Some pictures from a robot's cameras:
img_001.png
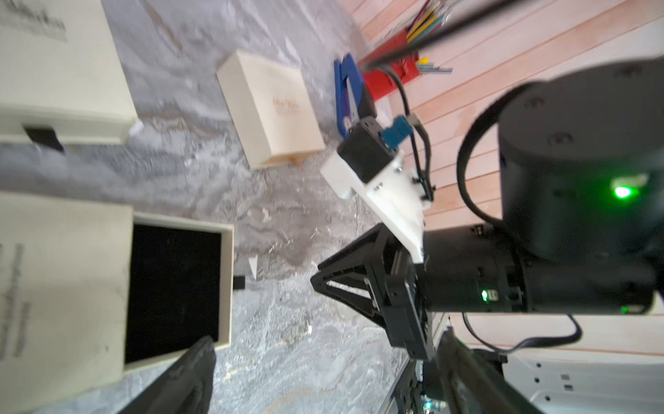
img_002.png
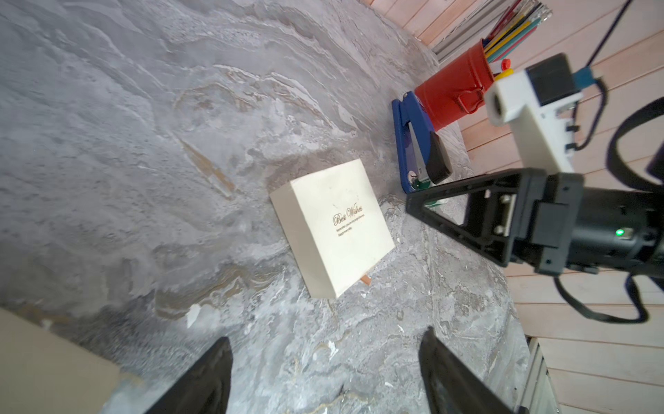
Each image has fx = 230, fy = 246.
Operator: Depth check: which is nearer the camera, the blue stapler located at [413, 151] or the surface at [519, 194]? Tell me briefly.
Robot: The surface at [519, 194], by the look of it.
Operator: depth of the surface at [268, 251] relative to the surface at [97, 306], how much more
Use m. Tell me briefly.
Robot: That's about 0.066 m.
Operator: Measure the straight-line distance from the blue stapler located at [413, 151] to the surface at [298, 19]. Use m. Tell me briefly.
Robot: I'd say 0.223 m.
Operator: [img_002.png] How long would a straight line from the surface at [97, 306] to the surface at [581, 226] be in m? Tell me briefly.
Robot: 0.295 m
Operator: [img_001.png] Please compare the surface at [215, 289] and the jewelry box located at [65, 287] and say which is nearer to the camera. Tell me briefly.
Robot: The jewelry box located at [65, 287], I think.
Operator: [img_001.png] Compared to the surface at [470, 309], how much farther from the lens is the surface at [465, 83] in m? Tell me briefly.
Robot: Around 0.478 m deeper.
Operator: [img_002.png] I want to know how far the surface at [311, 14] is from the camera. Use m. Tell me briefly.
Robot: Depth: 0.299 m.
